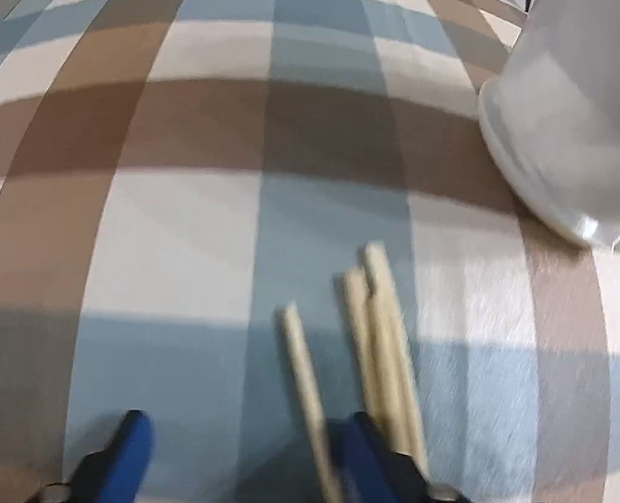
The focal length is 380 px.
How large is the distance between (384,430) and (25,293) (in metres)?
0.152

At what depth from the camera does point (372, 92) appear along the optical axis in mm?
195

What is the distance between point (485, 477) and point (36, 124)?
276 millimetres

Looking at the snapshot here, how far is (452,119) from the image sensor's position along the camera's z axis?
0.199m

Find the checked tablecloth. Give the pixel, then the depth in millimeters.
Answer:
(187,217), 145 millimeters

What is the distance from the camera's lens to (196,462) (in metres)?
0.108

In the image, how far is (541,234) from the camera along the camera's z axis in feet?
0.580

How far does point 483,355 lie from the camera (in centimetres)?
14.2

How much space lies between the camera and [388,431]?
4.71 inches

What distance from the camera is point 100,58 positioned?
0.606 feet

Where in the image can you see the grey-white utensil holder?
(571, 114)

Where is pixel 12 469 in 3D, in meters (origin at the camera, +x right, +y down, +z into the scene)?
(-0.112, 0.078, 0.091)

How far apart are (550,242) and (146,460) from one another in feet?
0.699

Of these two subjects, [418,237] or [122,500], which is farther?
[418,237]

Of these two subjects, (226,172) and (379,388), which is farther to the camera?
(226,172)

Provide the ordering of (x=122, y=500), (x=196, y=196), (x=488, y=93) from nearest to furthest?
(x=122, y=500) → (x=196, y=196) → (x=488, y=93)

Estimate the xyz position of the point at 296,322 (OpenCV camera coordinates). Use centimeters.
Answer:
(-0.5, 2.5, 13.2)

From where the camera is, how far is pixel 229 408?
11.8cm

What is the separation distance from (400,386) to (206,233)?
93 mm
